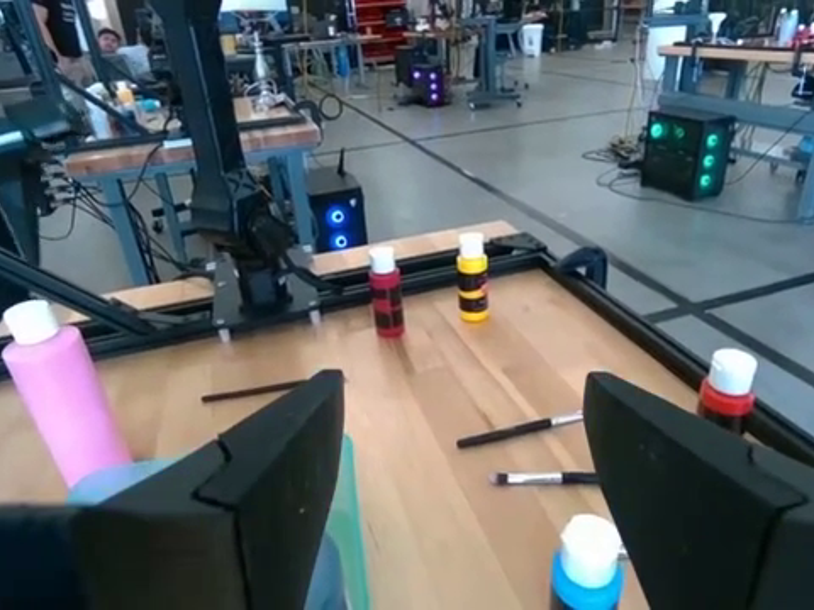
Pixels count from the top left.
Input: Need to align with the blue bottle at (587, 573): what's my horizontal and vertical correction? In inches, please.
Output: 2.7 inches right, 6.1 inches down
Input: How much more must the gripper move forward for its fingers to be level with the blue bottle at (587, 573)? In inches, please.
Output: 3.9 inches
